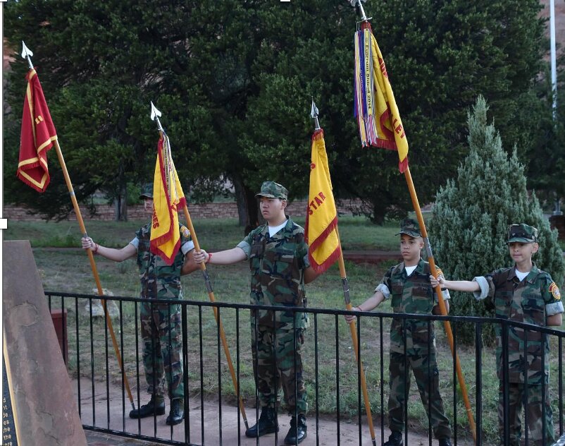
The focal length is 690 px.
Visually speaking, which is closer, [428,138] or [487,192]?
[487,192]

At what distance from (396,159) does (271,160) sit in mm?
2849

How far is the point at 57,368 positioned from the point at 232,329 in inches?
204

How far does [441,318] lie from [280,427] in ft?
6.96

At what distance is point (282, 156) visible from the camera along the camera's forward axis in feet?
48.2

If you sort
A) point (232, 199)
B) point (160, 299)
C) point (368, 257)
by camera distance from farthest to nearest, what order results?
point (232, 199) > point (368, 257) > point (160, 299)

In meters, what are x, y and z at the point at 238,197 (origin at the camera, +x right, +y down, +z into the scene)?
(-1.63, -0.93, 25.80)

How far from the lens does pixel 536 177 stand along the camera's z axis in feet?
66.8

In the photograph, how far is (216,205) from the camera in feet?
138

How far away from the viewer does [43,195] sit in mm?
17234

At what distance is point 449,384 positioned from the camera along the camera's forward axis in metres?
6.39

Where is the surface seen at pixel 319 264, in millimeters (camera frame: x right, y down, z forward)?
(256, 290, 4805)

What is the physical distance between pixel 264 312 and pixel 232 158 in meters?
12.4

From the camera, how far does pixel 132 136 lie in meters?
16.8

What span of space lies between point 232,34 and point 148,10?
78.5 inches

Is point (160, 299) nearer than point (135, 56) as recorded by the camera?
Yes

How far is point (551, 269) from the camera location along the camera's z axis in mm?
8078

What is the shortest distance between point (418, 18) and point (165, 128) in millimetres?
6089

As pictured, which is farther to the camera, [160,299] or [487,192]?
[487,192]

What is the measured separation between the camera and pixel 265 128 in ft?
49.1

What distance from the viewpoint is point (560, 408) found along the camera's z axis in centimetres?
368

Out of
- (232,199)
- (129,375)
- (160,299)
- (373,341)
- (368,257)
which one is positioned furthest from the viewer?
(232,199)

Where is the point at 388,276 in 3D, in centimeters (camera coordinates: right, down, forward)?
(72, 37, 475)
